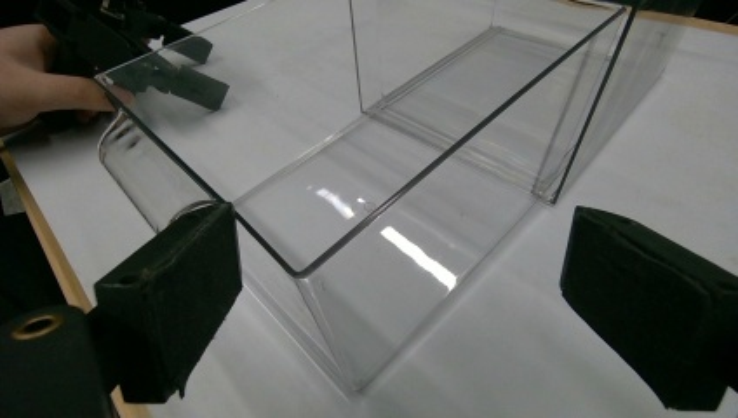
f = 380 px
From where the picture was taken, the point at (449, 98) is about 11.9 in away.
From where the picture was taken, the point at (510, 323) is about 6.9 in away.
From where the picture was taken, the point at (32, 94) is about 10.2 in away.
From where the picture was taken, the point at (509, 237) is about 8.2 in away.
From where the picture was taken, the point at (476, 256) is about 7.9 in away.
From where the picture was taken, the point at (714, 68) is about 11.9 in away.
